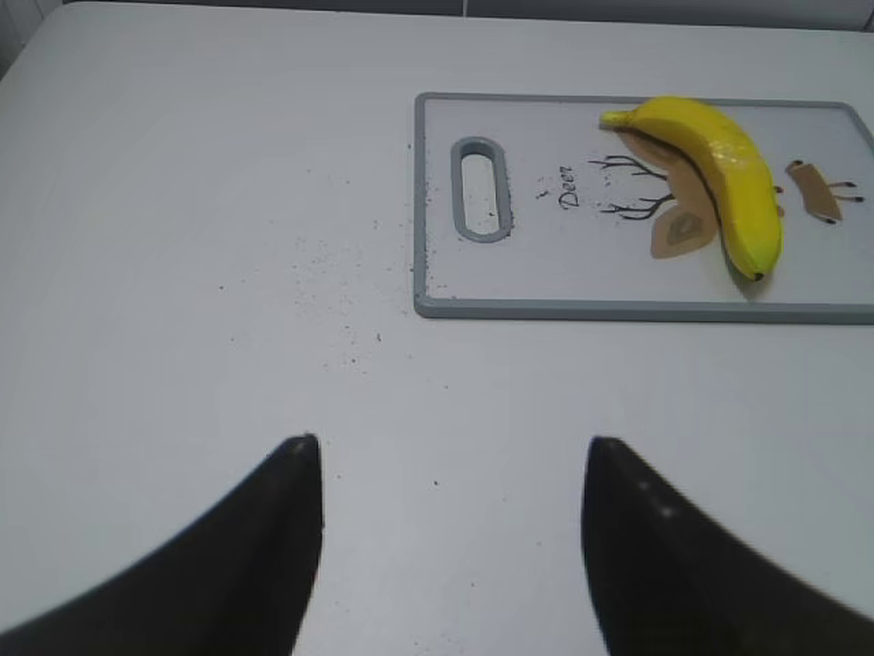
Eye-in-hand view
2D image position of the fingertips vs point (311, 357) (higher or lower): lower
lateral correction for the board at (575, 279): right
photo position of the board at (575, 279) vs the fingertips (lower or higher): higher
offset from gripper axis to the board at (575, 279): right: 8 centimeters / down: 6 centimeters
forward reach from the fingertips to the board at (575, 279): 31 centimeters
